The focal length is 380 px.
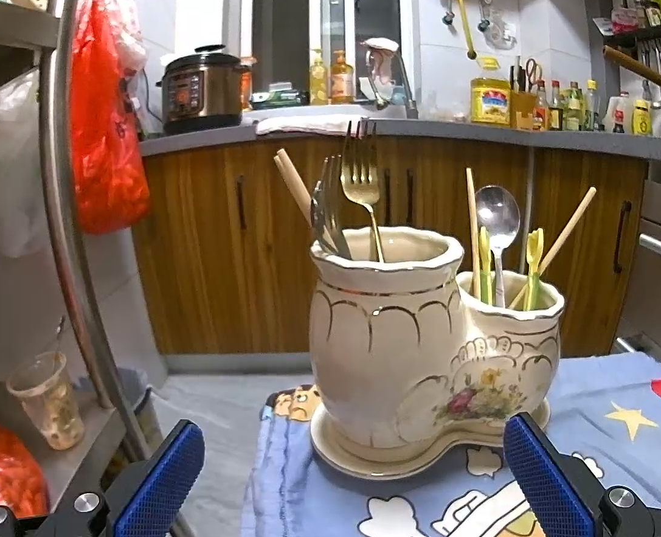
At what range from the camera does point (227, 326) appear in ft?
3.73

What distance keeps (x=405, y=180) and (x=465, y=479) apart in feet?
2.88

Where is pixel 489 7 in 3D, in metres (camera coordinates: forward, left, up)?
(1.246, -0.654, 1.178)

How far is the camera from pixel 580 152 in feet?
2.35

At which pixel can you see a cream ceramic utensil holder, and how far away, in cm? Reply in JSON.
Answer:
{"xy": [416, 353], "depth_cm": 17.9}

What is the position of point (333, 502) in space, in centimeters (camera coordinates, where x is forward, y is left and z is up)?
(20.4, 0.0, -14.6)

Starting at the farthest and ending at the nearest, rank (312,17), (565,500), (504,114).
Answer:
(312,17) > (504,114) > (565,500)

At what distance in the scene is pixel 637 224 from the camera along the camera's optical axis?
0.54 metres

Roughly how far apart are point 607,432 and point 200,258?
3.446ft

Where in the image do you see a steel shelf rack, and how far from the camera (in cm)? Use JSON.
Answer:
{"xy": [63, 160], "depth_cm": 29.2}

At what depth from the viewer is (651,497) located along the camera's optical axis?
15.4 centimetres

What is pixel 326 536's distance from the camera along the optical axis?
7.02 inches

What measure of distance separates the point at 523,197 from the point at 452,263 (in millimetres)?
989

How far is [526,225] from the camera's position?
1011 millimetres

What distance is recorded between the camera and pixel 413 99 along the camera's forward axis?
4.438 ft

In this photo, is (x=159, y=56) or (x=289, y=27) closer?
(x=159, y=56)

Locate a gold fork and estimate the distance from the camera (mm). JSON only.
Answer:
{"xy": [361, 177], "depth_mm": 250}

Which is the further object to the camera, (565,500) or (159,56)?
(159,56)

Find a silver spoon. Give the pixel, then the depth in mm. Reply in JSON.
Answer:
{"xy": [498, 219], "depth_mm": 264}

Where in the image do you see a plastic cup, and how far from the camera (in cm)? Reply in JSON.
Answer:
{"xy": [48, 402], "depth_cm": 27.2}

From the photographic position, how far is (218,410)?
1.04 meters

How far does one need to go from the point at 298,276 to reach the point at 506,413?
90.1 centimetres
